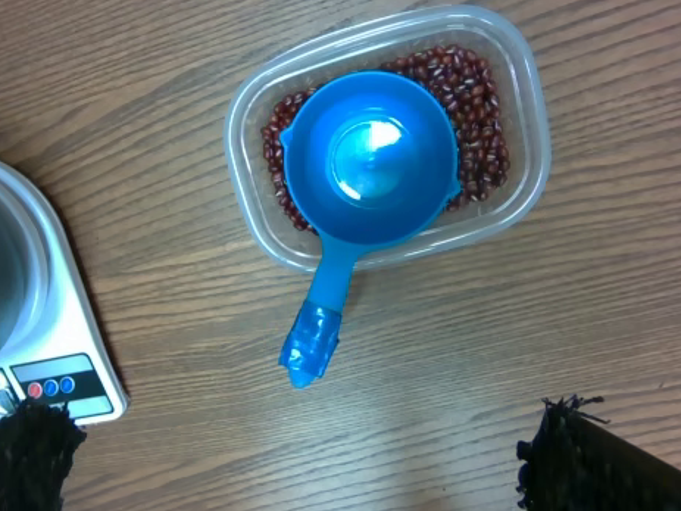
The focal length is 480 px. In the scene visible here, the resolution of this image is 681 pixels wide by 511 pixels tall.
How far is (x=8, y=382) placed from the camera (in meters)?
0.35

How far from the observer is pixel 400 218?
254 mm

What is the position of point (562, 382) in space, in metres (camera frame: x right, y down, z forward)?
(0.156, 0.090, 0.348)

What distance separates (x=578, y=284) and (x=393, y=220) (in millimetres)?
157

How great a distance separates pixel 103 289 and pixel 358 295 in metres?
0.19

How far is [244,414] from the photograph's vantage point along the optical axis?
366 millimetres

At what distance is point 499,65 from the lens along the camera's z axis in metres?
0.24

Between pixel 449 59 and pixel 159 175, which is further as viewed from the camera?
pixel 159 175

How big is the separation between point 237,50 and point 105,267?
0.18 metres

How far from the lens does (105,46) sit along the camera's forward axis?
1.008ft

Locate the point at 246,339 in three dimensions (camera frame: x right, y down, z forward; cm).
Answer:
(-7.0, 6.2, 35.2)

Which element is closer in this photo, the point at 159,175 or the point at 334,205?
the point at 334,205

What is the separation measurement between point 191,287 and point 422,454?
8.45 inches

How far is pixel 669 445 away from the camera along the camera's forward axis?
1.166ft

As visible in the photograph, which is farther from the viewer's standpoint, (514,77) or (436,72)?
(436,72)

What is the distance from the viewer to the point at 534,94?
0.23 m

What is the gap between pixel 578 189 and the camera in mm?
317
